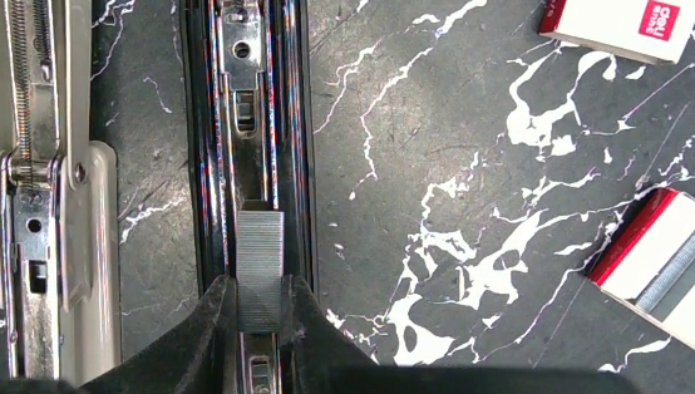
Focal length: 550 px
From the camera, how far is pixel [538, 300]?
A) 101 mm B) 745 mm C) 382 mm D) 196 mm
D

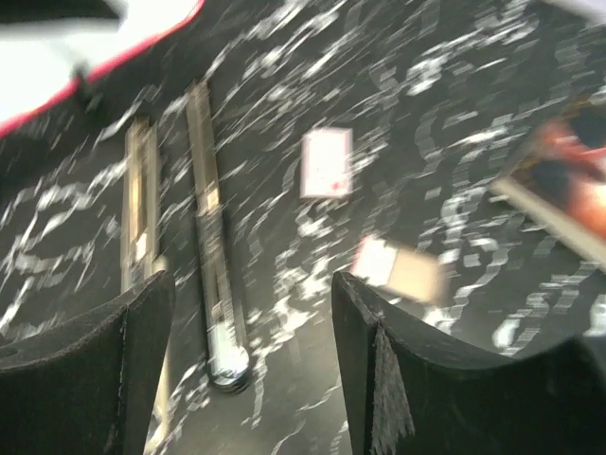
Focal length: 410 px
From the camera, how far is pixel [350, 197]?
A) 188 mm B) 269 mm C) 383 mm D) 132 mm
C

